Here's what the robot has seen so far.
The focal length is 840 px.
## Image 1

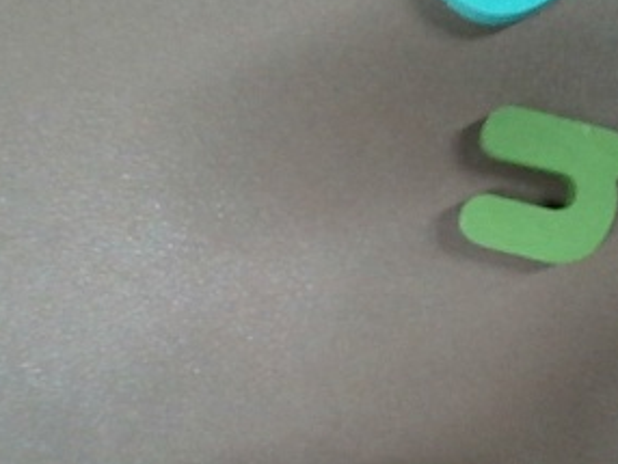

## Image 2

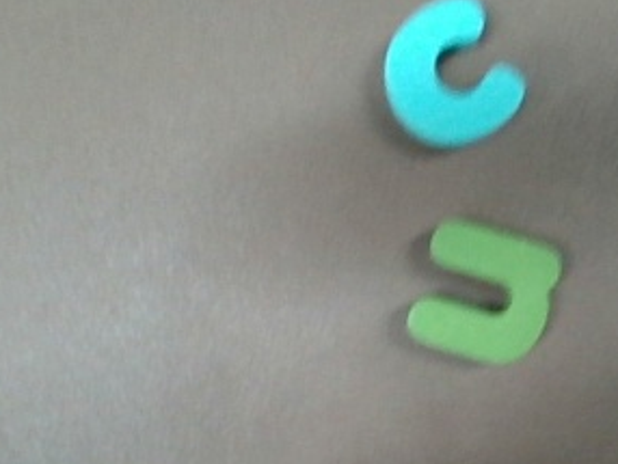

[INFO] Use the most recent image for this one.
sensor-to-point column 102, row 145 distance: 0.17 m
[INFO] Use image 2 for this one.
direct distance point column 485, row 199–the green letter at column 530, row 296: 0.02 m
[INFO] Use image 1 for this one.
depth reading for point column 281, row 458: 0.15 m
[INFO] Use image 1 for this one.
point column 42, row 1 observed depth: 0.15 m
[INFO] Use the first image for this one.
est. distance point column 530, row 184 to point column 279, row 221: 0.04 m
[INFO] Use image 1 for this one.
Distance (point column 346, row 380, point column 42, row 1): 0.08 m
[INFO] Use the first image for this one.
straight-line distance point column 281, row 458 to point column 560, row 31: 0.09 m
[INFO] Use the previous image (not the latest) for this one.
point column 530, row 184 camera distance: 0.14 m
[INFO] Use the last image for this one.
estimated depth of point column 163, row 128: 0.17 m
